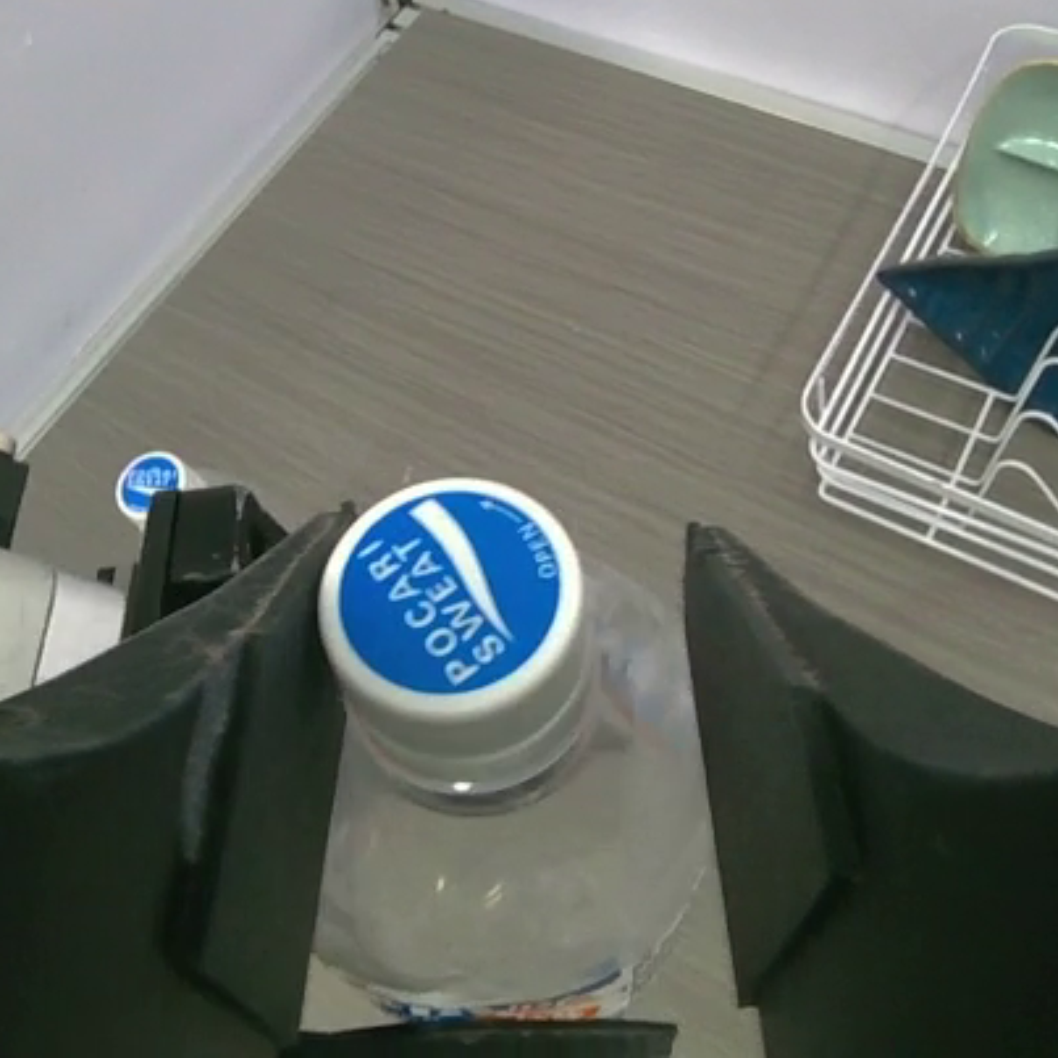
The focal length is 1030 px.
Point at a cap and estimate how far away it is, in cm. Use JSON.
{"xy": [452, 592], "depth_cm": 11.3}
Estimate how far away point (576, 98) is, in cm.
77.4
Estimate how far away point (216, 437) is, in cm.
66.7
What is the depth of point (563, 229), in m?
0.71
